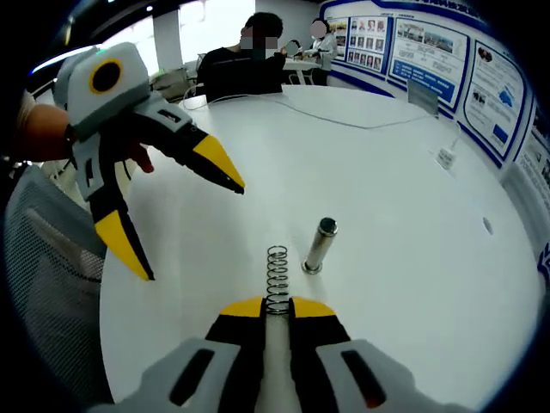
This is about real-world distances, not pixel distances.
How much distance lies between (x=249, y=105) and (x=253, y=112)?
0.058m

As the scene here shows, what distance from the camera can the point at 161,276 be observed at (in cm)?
12.8

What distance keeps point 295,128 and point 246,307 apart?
11.34 inches

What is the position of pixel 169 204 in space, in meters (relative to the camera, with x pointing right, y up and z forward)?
(-0.124, 0.010, 0.180)

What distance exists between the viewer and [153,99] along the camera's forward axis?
0.353 feet

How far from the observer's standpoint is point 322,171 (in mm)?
215

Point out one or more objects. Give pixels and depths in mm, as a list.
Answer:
- spring (275, 275): 135 mm
- pin (320, 245): 103 mm

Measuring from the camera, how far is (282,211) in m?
0.175

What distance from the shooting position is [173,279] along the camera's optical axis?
0.420 feet

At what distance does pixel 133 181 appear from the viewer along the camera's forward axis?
0.208 metres

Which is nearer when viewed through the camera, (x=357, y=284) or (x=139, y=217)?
(x=357, y=284)

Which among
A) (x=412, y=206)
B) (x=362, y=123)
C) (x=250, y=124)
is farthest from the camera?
(x=362, y=123)

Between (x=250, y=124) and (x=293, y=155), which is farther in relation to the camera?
(x=250, y=124)

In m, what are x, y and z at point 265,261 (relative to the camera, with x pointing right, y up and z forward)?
(-0.010, -0.039, 0.143)

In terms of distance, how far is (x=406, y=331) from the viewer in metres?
0.098

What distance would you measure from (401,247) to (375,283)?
0.174 ft

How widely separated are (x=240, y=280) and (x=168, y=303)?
66mm

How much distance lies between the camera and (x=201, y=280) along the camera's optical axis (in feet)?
0.427
